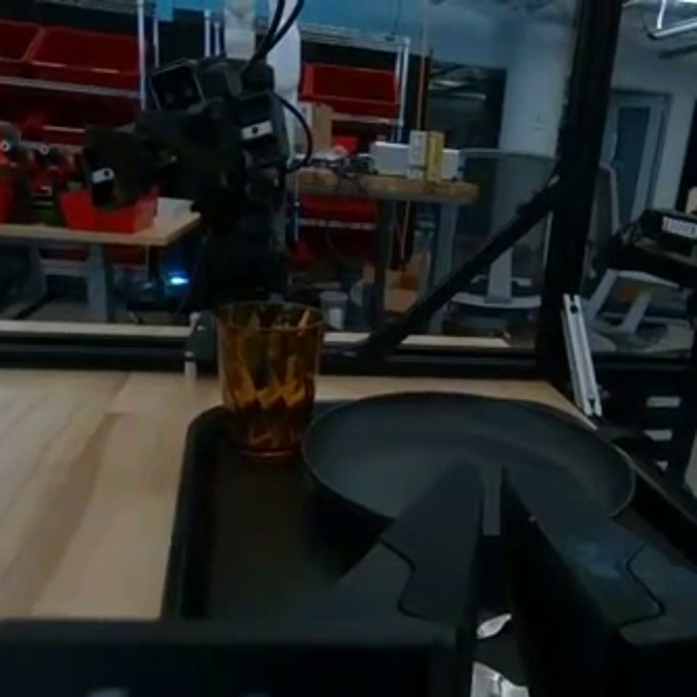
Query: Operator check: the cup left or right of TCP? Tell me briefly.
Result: Going by the photo, left.
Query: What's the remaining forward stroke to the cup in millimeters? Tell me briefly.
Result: 406 mm more.
